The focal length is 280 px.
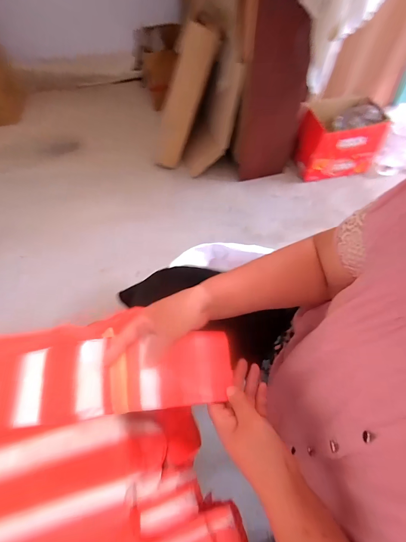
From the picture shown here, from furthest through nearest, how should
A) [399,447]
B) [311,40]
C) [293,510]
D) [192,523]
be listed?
[311,40] > [192,523] > [293,510] > [399,447]

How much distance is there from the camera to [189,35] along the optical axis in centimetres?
106.1

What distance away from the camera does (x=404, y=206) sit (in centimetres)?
26.8

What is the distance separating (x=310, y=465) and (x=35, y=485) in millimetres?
359

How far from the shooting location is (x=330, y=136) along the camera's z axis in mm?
1161

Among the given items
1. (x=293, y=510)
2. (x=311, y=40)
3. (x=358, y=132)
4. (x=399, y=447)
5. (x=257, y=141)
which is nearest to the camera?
(x=399, y=447)

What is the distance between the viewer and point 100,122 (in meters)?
1.90

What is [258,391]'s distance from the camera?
38.9 cm

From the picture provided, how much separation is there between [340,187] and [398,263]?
1252 mm

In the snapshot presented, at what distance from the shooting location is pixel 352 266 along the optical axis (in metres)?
0.34

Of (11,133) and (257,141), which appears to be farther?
(11,133)

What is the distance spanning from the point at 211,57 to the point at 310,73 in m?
0.41

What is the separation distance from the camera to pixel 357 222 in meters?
0.34

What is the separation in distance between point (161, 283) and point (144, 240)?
75.2cm

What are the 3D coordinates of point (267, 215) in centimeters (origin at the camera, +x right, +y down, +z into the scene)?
(30.5, -26.4, 131.1)

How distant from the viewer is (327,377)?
0.31m

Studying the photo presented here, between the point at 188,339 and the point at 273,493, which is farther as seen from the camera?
the point at 188,339

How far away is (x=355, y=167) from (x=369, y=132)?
18.7 cm

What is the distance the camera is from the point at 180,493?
374 mm

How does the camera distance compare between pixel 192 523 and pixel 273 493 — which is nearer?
pixel 273 493

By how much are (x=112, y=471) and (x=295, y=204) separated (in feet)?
4.11

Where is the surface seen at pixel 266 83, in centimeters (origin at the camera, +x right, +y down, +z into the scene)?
(25.3, -74.1, 109.7)

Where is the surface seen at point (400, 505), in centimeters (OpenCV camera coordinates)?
(16.4, 19.4, 23.0)
